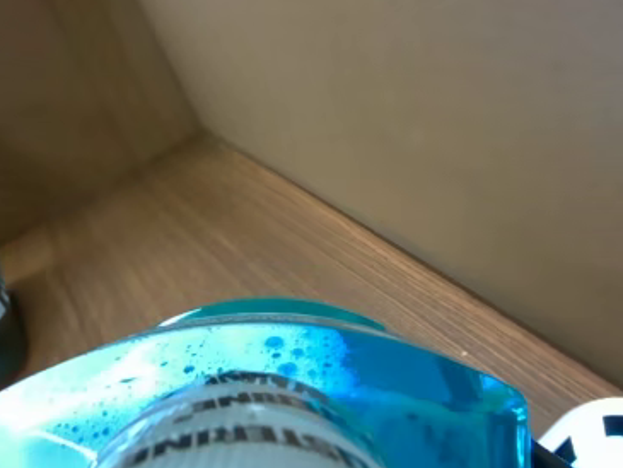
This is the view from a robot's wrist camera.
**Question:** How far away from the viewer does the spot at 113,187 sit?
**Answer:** 78.9 cm.

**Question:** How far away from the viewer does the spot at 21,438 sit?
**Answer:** 6.6 cm.

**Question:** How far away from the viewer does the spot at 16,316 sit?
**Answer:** 51.9 cm.

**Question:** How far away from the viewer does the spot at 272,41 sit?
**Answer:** 43.5 cm.

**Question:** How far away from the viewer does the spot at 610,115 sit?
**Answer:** 20.5 cm.

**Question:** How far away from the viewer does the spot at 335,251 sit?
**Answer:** 45.9 cm.

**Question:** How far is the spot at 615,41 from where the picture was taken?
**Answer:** 18.7 cm.

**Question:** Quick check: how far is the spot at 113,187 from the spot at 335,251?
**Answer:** 46.0 cm.

